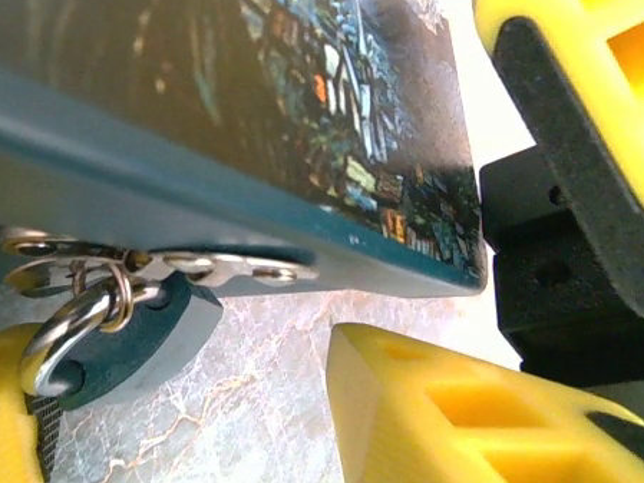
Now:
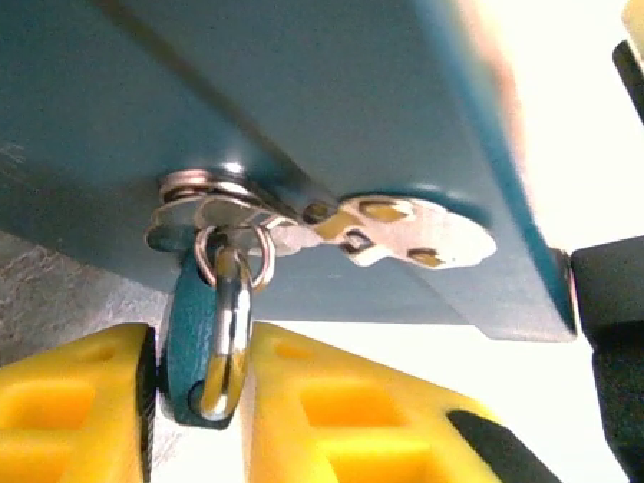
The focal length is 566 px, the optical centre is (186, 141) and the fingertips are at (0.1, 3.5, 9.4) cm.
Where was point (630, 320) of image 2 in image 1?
[519, 221]
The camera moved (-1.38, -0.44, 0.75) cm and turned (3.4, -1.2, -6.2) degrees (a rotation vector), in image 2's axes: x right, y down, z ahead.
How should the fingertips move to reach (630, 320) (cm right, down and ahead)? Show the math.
Same point in image 1: (519, 221)
Lens distortion: small
With the camera's turn undone = (519, 221) rotated by (-3.4, 1.2, 6.2) degrees = (527, 294)
Disparity in x = 527 − 630 = -103 px
Pixels from centre = 527 − 186 = 341 px
Depth = (focal length × move right − pixels from centre × move ahead) ÷ disparity = (566 × (-1.38) − 341 × 0.75) ÷ (-103) = (-781.08 − 255.75) ÷ (-103) = -1036.83 ÷ (-103) = 10.1 cm
Right of the camera = (x − centre x) × depth ÷ focal length = (630 − 186) × 10.1 ÷ 566 = 7.9 cm
Down from the camera = (y − centre y) × depth ÷ focal length = (320 − 141) × 10.1 ÷ 566 = 3.2 cm
Offset = (right, down, depth) − fingertips = (7.9, 3.2, 10.1) − (0.1, 3.5, 9.4) = (7.8, -0.3, 0.7) cm
Between the fingers? no
